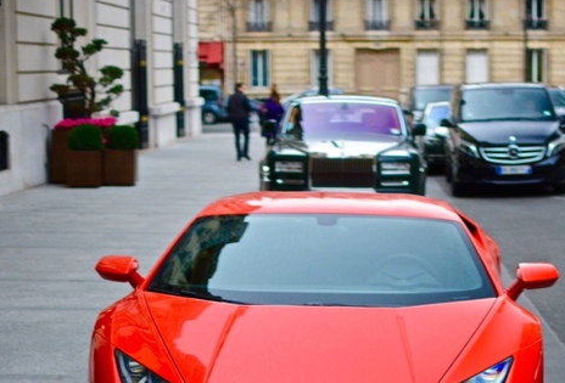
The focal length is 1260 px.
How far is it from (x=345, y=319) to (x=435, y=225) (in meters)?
1.15

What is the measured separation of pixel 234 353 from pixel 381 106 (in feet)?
43.3

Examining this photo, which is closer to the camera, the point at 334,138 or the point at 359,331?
the point at 359,331

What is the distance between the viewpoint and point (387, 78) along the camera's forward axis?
6921cm

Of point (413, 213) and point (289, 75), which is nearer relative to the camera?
point (413, 213)

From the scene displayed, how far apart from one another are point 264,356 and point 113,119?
16403 mm

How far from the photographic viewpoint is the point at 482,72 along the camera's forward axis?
2690 inches

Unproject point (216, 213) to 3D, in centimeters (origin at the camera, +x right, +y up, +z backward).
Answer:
(-34, -11, -646)

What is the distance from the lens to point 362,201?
6632 millimetres

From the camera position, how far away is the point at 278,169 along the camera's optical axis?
16.5 meters

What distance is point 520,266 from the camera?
6224mm

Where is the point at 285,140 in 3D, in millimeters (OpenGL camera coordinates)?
(42, 699, -17219)

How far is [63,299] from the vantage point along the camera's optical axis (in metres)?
9.91

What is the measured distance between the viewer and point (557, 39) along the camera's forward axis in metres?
68.4

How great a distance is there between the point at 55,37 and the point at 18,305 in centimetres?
1278

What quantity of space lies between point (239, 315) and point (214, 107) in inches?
2043

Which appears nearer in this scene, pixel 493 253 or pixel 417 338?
pixel 417 338

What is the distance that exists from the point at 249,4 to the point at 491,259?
6419cm

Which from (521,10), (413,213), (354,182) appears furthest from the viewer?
(521,10)

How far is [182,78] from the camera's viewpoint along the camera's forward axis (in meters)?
36.7

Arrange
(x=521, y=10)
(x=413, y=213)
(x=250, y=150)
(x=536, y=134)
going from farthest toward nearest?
1. (x=521, y=10)
2. (x=250, y=150)
3. (x=536, y=134)
4. (x=413, y=213)

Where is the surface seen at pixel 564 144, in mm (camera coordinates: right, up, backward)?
(4677, 789, -20768)

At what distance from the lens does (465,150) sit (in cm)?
2055
